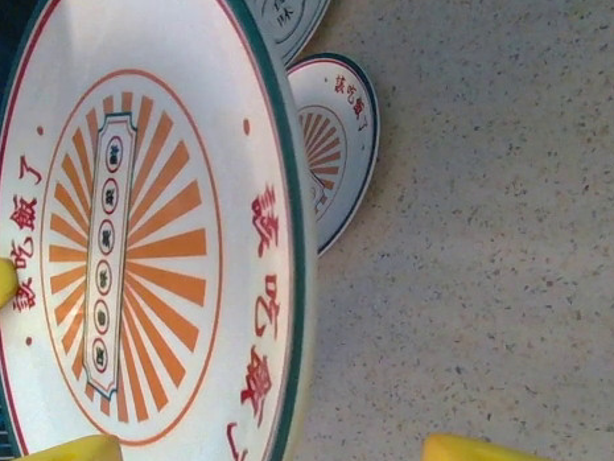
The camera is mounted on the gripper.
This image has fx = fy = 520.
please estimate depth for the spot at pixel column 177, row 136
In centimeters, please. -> 12.8 cm.
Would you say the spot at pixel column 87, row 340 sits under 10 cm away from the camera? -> Nope.
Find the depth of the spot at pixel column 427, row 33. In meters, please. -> 0.369 m.
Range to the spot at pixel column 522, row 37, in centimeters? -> 31.6 cm.
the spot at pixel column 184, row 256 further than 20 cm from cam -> Nope.
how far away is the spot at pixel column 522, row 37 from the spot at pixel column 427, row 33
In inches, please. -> 2.8 in.
